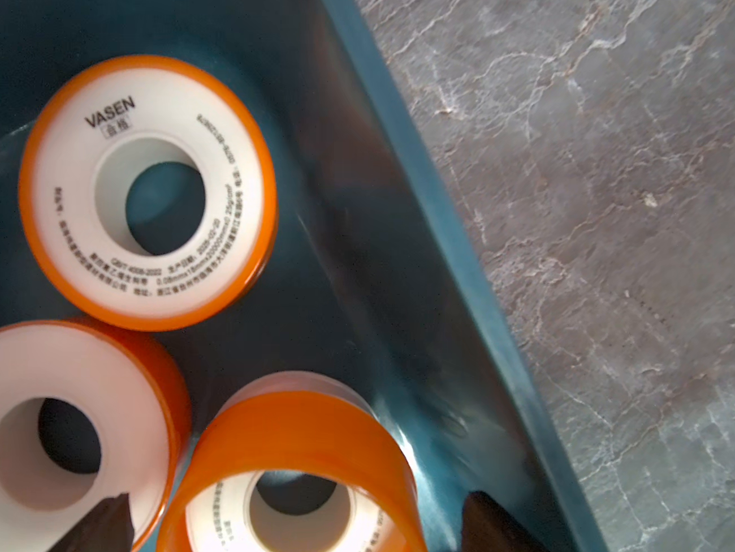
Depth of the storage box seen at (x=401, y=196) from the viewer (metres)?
About 0.078 m.

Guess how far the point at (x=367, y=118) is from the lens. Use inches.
It's roughly 3.0 in from the lens.

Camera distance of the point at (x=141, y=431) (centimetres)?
9.4 cm, roughly.

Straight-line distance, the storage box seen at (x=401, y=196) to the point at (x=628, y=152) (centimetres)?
They're about 12.2 cm apart.

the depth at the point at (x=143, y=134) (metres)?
The point at (x=143, y=134) sits about 0.096 m away.

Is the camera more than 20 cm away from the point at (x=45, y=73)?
no

